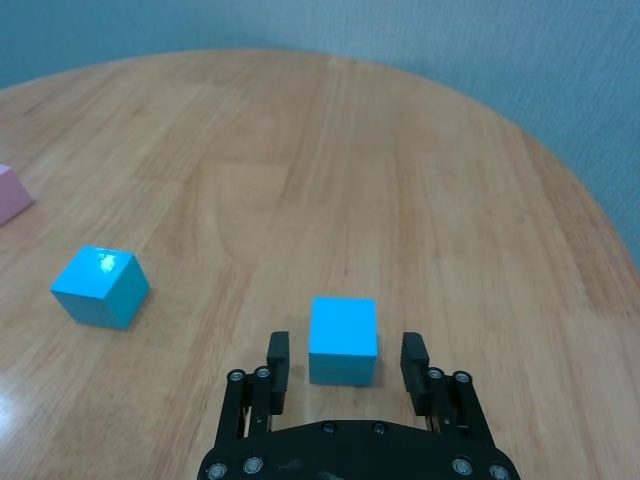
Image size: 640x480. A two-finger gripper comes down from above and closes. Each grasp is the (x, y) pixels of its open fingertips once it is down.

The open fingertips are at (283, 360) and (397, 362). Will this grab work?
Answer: Yes

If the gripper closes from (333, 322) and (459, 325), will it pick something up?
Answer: No

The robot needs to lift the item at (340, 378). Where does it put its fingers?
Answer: [[288, 348], [393, 352]]

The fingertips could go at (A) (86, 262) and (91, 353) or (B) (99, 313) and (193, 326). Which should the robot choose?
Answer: A

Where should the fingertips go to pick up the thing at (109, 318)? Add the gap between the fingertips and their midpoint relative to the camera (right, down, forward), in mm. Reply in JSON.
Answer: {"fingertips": [[29, 336], [179, 263]], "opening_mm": 82, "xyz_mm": [-117, 31, 218]}

